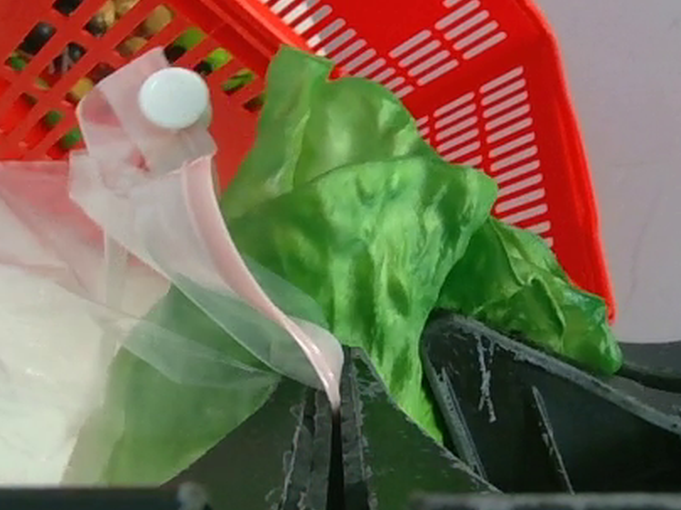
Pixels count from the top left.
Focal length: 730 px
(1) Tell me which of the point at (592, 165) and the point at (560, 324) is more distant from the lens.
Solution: the point at (592, 165)
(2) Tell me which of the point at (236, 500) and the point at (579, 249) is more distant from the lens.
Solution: the point at (579, 249)
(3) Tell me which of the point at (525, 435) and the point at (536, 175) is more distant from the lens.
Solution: the point at (536, 175)
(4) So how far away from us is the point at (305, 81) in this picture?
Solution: about 176 mm
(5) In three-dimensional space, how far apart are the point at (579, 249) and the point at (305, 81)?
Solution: about 396 mm
